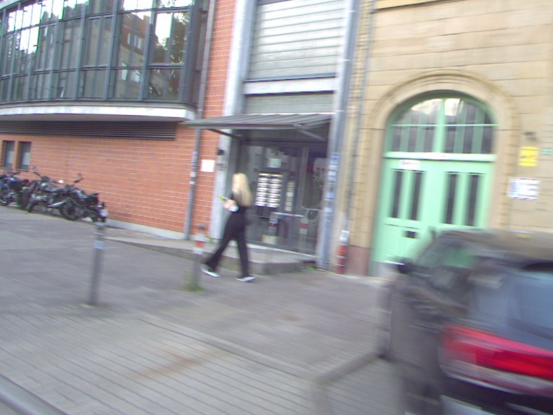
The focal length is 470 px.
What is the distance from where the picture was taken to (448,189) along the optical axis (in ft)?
28.9

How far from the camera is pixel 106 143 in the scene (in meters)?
15.7

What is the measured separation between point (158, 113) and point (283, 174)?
13.7 feet

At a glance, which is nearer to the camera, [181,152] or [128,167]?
[181,152]

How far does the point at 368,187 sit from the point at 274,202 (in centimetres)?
272

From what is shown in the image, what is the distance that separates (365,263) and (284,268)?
66.4 inches

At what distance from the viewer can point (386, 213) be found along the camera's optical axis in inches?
377

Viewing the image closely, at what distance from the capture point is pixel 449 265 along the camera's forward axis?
9.35 feet

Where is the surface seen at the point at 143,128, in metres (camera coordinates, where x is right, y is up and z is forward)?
(-3.78, 2.19, 14.58)

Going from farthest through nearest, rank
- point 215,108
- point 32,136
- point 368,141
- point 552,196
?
point 32,136 > point 215,108 > point 368,141 > point 552,196

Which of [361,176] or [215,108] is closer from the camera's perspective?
[361,176]

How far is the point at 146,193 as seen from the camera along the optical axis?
14.2 metres

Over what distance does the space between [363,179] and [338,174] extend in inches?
25.1

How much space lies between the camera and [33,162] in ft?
60.7

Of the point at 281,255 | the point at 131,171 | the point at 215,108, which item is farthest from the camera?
the point at 131,171

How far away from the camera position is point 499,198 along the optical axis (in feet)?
25.6

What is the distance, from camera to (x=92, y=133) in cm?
1625

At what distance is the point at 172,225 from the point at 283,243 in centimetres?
361

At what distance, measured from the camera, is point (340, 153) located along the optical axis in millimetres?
10028

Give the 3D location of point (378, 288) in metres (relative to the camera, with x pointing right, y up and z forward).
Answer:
(1.86, -1.41, 8.38)

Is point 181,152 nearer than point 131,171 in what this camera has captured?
Yes

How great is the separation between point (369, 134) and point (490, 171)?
2.55 m

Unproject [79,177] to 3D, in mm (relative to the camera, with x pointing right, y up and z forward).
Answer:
(-6273, 919, 16532)
